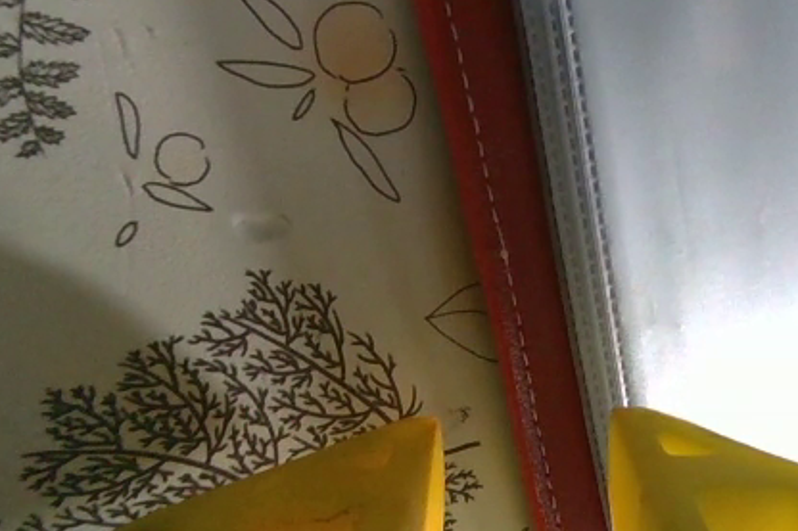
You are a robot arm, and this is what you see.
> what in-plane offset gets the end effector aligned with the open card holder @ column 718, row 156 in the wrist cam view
0.028 m to the right, 0.028 m up
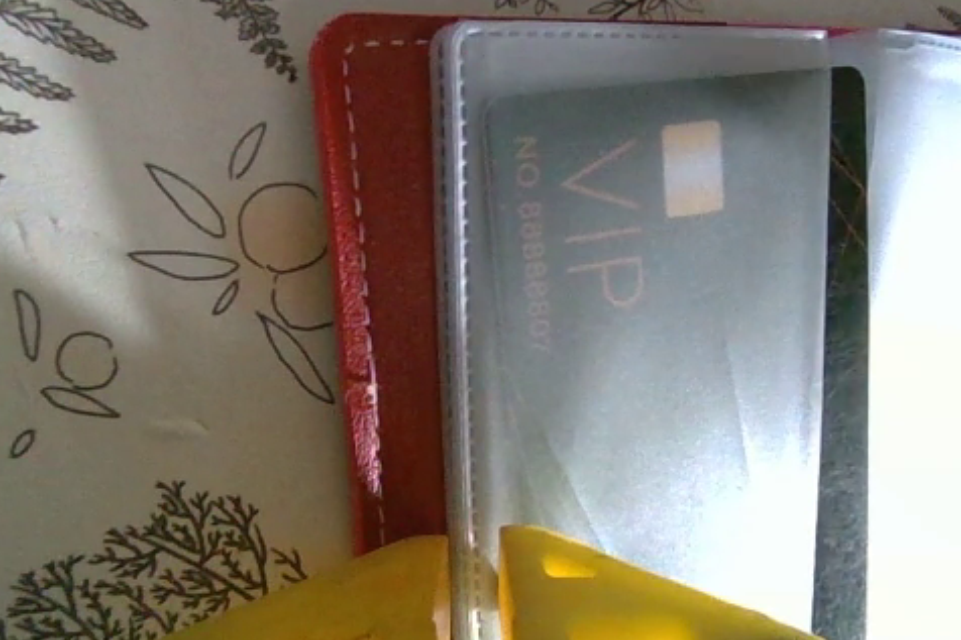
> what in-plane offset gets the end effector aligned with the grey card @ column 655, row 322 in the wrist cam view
0.022 m to the right, 0.025 m up
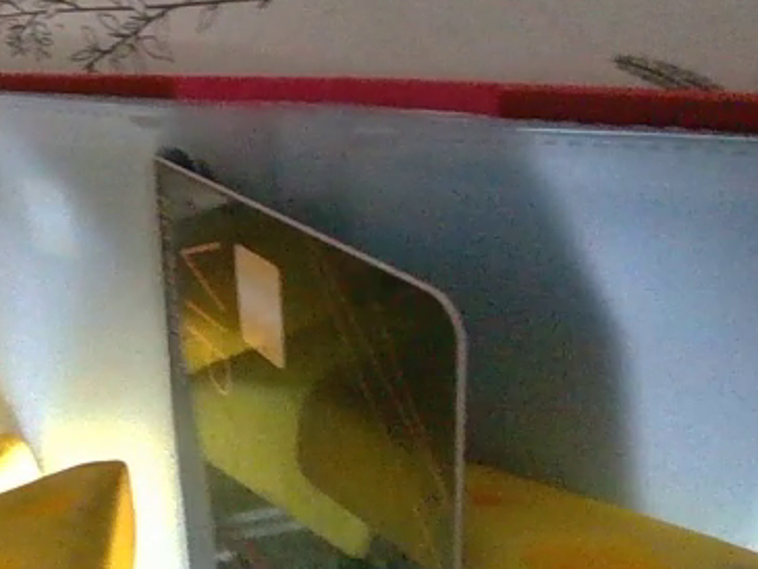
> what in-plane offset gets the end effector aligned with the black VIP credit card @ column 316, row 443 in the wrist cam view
0.005 m to the right, 0.010 m up
